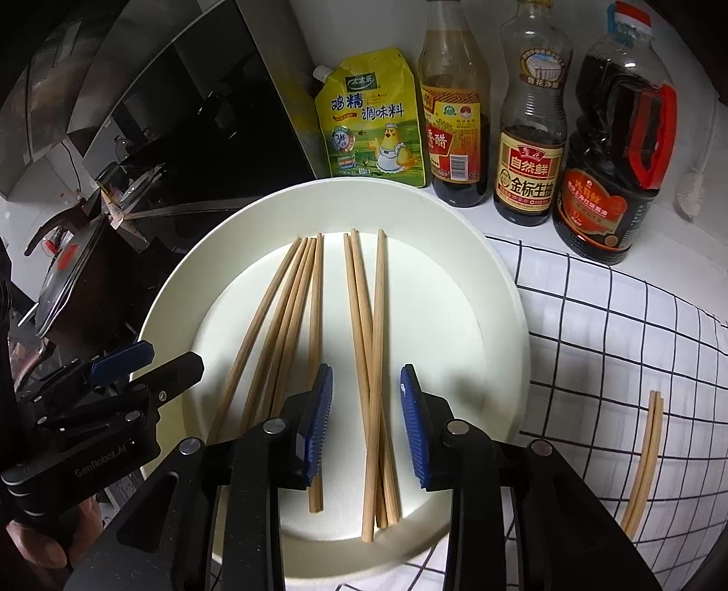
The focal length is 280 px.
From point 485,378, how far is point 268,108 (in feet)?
1.130

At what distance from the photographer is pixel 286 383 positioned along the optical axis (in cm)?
19.7

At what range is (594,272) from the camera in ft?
0.597

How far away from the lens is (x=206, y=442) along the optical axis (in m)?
0.183

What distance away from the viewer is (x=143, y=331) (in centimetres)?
19.0

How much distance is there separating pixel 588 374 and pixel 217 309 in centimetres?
34.0

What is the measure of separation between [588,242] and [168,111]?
23.34 inches

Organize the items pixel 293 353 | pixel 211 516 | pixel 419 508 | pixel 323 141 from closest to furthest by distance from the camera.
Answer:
pixel 211 516, pixel 419 508, pixel 293 353, pixel 323 141

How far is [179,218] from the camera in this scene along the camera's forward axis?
1.517 feet

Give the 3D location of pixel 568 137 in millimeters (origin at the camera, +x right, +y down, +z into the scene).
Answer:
(186, -159, 168)

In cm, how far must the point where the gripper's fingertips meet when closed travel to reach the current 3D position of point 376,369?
5.5

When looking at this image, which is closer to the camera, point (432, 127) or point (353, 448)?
point (353, 448)

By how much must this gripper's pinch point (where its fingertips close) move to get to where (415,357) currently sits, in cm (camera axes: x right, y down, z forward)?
(3.3, -0.5, 5.8)

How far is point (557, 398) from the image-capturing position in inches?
6.51

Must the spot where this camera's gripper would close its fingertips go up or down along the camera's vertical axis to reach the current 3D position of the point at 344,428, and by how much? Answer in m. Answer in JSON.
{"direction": "down", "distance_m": 0.040}

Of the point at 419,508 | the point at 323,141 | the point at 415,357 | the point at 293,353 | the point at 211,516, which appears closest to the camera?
the point at 211,516

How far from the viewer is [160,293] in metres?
0.208

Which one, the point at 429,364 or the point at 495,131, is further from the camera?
the point at 495,131

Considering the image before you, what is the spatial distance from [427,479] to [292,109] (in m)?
0.333

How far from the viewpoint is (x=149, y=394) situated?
99 millimetres

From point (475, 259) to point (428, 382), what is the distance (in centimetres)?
8.5

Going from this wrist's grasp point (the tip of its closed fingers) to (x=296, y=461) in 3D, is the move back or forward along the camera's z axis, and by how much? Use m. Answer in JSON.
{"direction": "back", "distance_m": 0.060}

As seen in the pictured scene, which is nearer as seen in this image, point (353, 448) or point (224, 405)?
point (353, 448)

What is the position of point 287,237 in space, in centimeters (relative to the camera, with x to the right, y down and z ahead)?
(-7.7, -7.3, 26.5)

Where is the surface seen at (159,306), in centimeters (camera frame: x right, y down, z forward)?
(-19.0, -0.4, 20.7)

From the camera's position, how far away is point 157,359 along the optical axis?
0.201 meters

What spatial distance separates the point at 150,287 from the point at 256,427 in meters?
0.323
